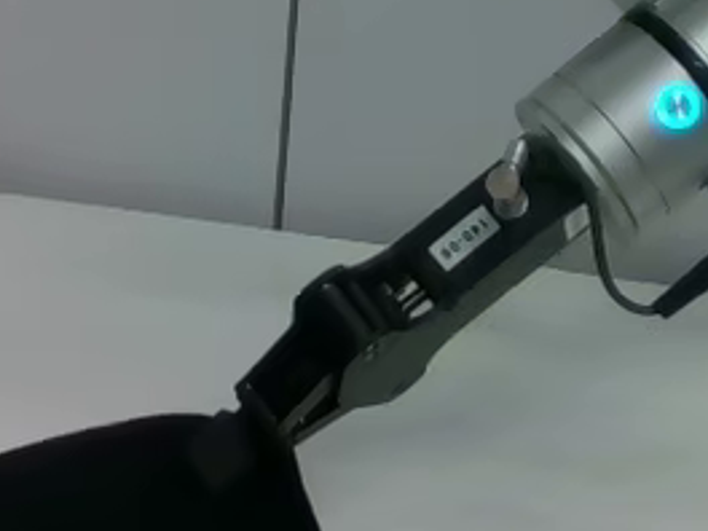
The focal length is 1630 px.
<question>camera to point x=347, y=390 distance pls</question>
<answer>50.0 cm</answer>
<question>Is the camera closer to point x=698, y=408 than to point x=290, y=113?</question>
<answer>Yes</answer>
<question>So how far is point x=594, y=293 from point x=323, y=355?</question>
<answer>27.6 cm</answer>
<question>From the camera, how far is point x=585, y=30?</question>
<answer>74.8 cm</answer>
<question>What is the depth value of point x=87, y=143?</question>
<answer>80.6 cm</answer>
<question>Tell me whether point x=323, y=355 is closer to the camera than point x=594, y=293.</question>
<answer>Yes</answer>
